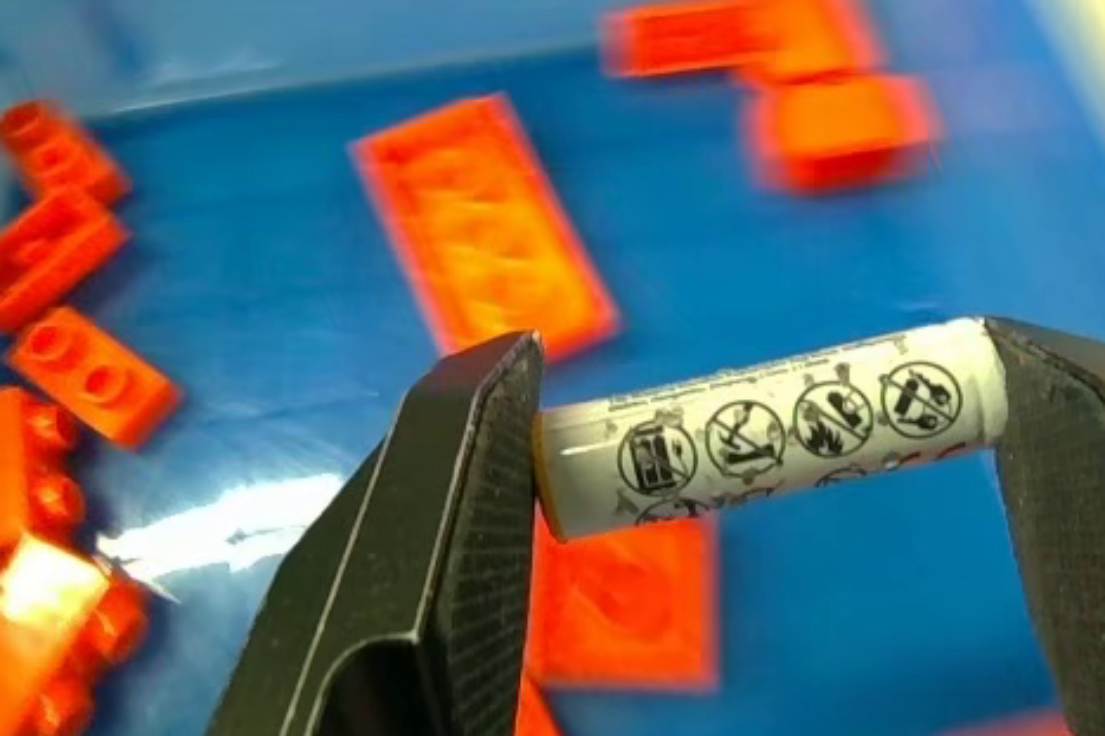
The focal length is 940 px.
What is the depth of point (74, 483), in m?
0.177
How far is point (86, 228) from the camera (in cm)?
19.9
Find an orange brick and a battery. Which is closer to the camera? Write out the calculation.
Orange brick: pixel (65, 353), depth ≈ 18.2 cm
Battery: pixel (722, 441), depth ≈ 9.4 cm
Comparison: 9.4 < 18.2
Answer: battery
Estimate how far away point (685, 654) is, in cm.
15.6
